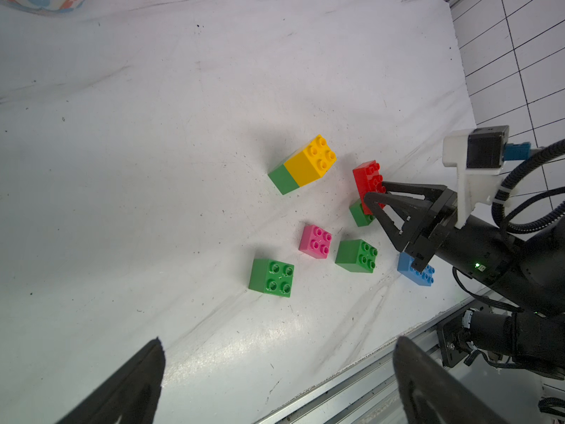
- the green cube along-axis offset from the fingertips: 249 millimetres
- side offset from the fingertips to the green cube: 135 millimetres to the right
